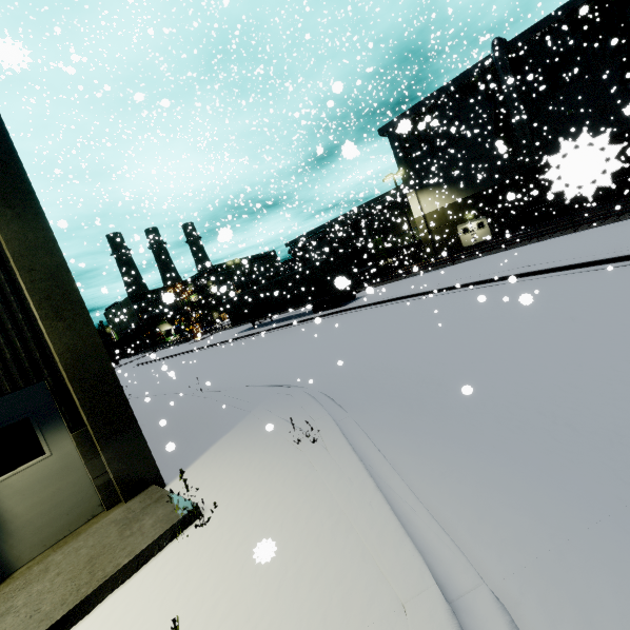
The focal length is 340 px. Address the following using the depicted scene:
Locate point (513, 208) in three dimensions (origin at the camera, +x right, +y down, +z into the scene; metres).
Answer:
(19.55, -10.50, 32.85)

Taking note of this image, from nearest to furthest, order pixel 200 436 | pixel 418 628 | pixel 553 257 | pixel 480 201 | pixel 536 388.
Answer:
pixel 418 628
pixel 536 388
pixel 200 436
pixel 553 257
pixel 480 201

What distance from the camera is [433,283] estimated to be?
18.9 meters

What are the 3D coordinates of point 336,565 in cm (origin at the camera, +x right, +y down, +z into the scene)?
(22, 248, 338)

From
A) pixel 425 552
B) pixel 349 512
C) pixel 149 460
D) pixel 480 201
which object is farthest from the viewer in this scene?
pixel 480 201

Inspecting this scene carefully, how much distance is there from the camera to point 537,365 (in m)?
6.33

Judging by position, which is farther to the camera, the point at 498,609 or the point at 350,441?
the point at 350,441

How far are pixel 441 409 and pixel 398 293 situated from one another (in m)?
14.8

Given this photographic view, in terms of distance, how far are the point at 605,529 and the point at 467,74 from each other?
3871 cm

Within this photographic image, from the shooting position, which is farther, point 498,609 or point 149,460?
point 149,460

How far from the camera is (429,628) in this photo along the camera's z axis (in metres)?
2.52

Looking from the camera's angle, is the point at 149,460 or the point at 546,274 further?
the point at 546,274

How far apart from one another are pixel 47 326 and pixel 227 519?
169 inches

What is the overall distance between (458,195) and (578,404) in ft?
117

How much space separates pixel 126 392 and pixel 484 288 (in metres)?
23.4

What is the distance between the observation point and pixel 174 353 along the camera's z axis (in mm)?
39649

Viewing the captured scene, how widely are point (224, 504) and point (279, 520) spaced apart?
4.14 ft

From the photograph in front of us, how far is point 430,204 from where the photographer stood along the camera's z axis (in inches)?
1484

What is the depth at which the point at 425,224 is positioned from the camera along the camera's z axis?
126 ft

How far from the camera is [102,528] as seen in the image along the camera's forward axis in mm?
5419

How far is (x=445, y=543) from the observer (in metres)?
3.39

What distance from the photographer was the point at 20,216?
5.66 metres

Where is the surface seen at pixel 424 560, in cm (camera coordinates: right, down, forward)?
(99, 222, 307)
